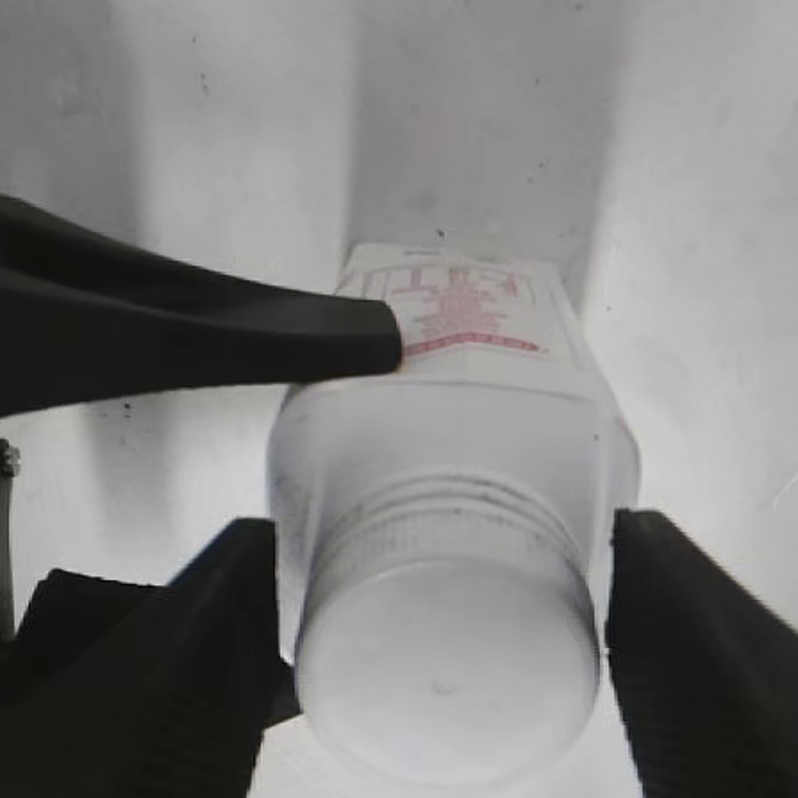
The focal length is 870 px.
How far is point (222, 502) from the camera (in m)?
0.238
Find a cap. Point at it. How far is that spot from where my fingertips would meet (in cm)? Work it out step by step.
Where the fingertips would meet: at (445, 580), depth ≈ 12.1 cm
Cap: at (447, 670), depth ≈ 10.7 cm
Ahead = object depth − fingertip depth = 10.7 − 12.1 = -1.4 cm
Right of the fingertips ≈ 0.0 cm
Down from the fingertips ≈ 0.8 cm
Distance = √(ahead² + right² + down²) = √((-1.4)² + 0.0² + 0.8²) = 1.6 cm
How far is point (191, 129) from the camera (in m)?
0.199
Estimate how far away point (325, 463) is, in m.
0.127
